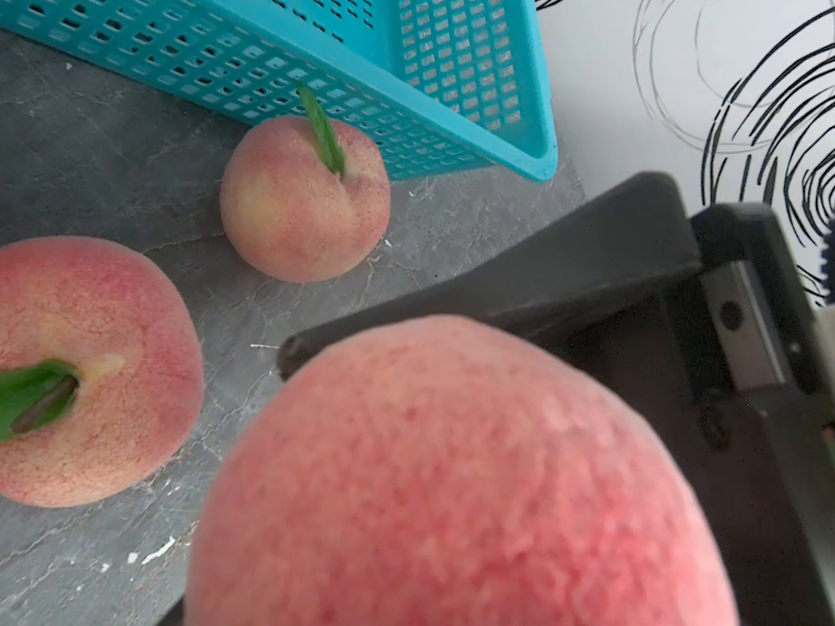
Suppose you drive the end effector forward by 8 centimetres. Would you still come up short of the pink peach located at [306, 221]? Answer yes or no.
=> Yes.
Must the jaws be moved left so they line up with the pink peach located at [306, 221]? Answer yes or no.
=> Yes.
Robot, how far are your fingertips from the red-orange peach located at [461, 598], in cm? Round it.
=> 5
